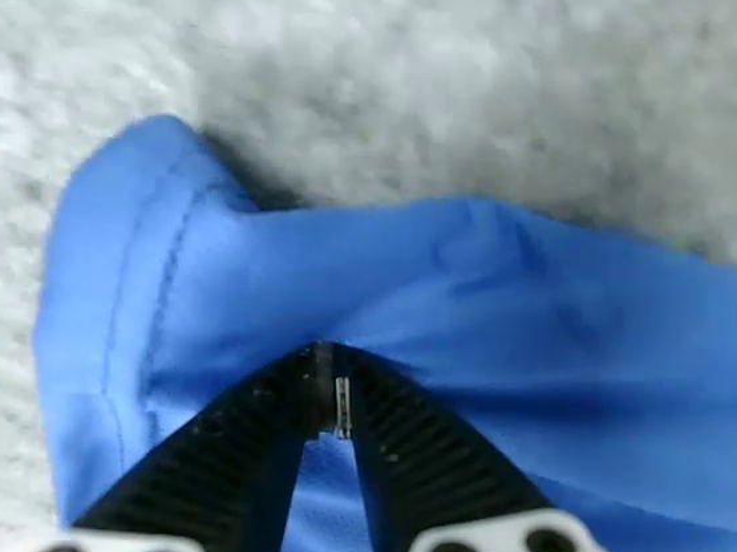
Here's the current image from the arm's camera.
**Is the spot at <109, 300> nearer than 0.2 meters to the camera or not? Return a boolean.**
True

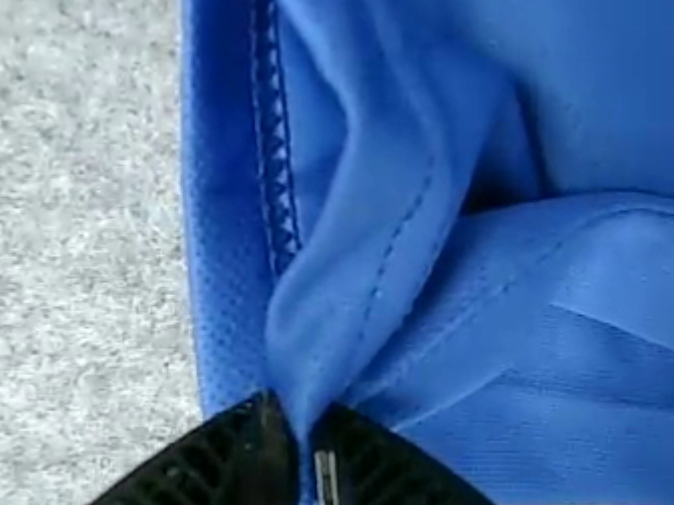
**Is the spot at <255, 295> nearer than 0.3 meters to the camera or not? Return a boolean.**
True

